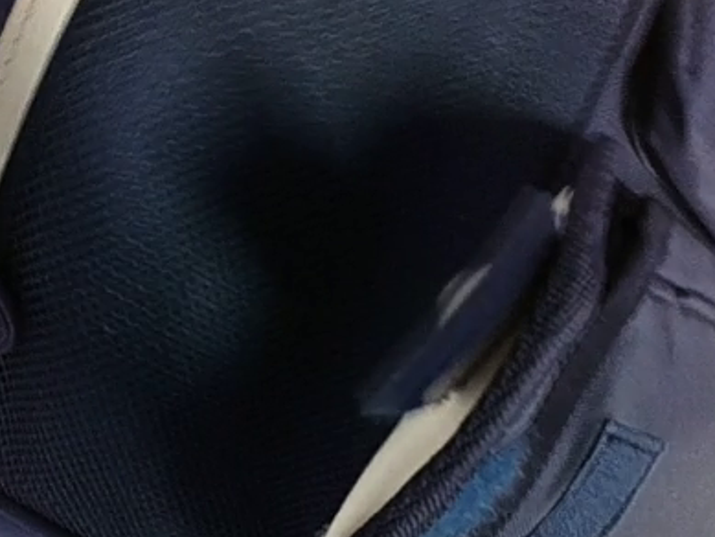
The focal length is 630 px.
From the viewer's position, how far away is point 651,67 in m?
0.13

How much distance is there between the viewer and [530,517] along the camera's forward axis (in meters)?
0.15

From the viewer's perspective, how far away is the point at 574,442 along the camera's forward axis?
0.15 metres

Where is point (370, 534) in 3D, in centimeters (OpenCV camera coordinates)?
(0.3, 4.3, 9.6)

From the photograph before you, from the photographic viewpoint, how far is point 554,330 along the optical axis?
112mm

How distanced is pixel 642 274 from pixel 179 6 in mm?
112

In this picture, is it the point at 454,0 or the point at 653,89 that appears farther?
the point at 653,89

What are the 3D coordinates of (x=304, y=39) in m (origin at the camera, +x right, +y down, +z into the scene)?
(-0.009, -0.040, 0.104)

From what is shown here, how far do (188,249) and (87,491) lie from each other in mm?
53

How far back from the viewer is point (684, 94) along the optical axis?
0.436 ft

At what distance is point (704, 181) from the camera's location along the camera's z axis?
0.456ft

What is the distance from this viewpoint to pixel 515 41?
117 mm

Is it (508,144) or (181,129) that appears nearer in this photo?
(181,129)

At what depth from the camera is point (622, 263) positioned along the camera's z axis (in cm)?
13.4

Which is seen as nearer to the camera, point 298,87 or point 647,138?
point 298,87

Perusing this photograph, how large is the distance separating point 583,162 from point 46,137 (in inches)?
4.20

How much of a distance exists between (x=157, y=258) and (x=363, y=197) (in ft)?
0.13

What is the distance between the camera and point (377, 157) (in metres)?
0.11

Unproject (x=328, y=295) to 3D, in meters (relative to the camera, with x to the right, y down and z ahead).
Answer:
(-0.005, 0.005, 0.117)

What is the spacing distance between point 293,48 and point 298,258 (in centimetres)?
3.8

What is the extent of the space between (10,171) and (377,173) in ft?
0.22
